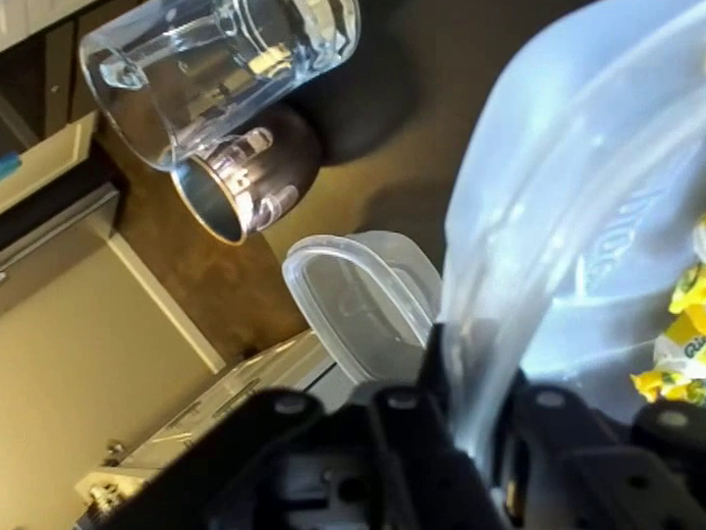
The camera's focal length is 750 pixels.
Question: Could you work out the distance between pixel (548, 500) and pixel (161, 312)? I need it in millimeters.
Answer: 3373 millimeters.

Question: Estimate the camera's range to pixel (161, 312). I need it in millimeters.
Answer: 3359 millimeters.

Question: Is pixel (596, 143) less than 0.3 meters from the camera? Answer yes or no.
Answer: Yes.

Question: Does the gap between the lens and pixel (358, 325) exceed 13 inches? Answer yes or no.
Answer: Yes.

